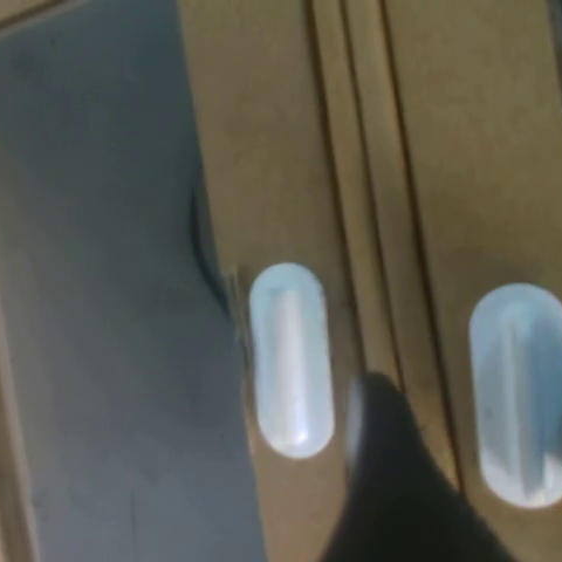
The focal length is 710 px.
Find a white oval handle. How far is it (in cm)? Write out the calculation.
Position in the image: (520, 392)
Opposite edges: (516, 283), (532, 507)
Size in pixels = √((532 - 516)² + (507 - 283)²) = 225 px
True size ≈ 3.5 cm
Distance from the camera = focal length × true size / size in pixels = 710 × 3.5 / 225 = 11.0 cm
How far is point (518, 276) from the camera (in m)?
0.112
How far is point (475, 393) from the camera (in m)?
0.113
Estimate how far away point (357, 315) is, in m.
0.123
